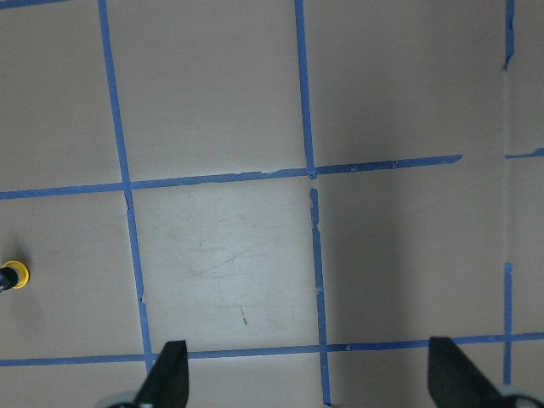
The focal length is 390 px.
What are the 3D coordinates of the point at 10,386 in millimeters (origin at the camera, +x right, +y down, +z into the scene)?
(-365, 250, 541)

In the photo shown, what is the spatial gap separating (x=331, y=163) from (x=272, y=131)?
0.09m

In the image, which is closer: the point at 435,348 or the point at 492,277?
the point at 435,348

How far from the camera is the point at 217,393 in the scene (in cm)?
54.3

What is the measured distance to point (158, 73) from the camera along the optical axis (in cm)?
48.4

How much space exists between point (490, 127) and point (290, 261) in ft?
1.00

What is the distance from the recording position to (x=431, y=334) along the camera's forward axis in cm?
53.2

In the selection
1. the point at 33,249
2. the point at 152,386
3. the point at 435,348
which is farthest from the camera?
the point at 33,249

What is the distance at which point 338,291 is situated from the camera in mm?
523

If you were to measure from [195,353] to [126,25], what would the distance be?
0.43m

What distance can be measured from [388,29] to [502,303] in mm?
386

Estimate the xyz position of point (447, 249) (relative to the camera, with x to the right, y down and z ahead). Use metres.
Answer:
(0.227, 0.057, 0.516)

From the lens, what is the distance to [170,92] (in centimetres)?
48.8

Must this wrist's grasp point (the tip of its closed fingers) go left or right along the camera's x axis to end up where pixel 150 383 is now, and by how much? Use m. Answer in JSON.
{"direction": "left", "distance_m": 0.049}

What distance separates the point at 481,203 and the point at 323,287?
0.758 feet

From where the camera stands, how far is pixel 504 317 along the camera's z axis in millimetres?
529

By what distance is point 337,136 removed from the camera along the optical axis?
49.6 centimetres

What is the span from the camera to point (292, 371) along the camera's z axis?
1.768 feet

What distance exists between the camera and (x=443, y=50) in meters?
0.48

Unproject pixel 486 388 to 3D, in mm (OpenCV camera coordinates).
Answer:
(60, 52, 111)

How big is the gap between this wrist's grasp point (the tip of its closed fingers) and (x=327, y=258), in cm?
36.2

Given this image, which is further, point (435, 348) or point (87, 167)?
point (87, 167)

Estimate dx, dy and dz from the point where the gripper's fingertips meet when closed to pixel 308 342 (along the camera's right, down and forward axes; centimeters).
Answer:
(3.3, 12.8, 37.3)

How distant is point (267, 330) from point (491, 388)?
1.444ft

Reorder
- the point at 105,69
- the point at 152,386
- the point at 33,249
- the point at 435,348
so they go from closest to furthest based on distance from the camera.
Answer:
the point at 152,386 < the point at 435,348 < the point at 105,69 < the point at 33,249

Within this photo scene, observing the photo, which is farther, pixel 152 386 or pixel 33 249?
pixel 33 249

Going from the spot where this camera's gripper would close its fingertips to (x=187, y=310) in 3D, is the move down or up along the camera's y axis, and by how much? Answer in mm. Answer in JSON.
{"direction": "down", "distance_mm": 83}
